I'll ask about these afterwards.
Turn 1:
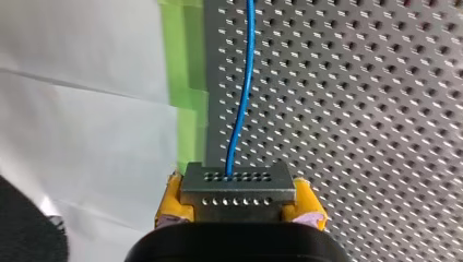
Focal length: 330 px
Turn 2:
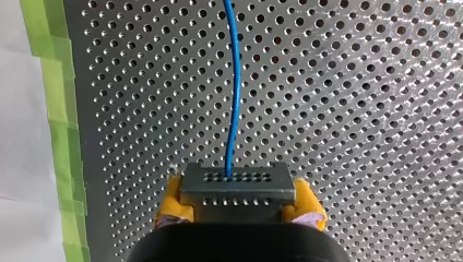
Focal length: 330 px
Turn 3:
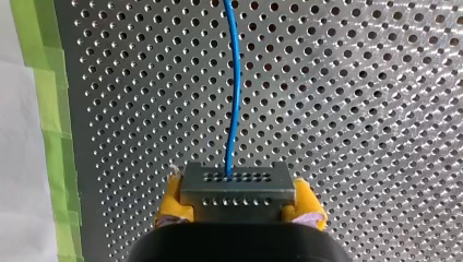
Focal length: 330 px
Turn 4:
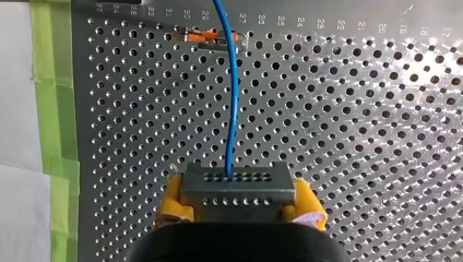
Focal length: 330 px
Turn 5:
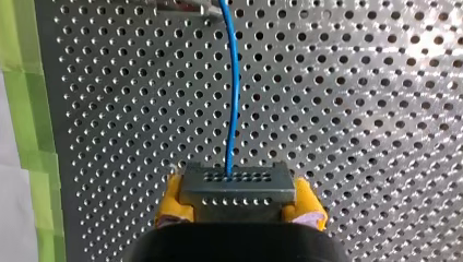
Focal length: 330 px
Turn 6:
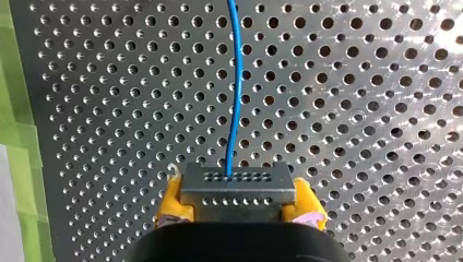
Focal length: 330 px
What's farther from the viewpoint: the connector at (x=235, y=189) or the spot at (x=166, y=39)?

the spot at (x=166, y=39)

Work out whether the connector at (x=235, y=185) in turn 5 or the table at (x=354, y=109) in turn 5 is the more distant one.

the table

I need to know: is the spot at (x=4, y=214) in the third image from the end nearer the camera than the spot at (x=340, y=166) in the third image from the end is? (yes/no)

no

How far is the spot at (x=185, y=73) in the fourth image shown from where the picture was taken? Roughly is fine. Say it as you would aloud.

thirty-seven centimetres

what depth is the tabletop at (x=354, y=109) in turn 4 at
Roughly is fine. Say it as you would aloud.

thirty-five centimetres

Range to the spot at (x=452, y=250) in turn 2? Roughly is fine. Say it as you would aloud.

forty-four centimetres

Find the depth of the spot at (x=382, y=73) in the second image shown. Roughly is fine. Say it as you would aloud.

thirty-five centimetres

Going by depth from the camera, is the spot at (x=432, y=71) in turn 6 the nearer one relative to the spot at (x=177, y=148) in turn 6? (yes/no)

yes

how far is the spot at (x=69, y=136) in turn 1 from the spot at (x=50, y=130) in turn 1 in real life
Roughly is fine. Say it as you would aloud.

three centimetres

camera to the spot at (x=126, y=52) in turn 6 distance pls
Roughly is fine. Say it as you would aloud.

twenty-eight centimetres

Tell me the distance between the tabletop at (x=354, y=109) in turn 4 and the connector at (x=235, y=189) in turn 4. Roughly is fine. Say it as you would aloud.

twenty-six centimetres

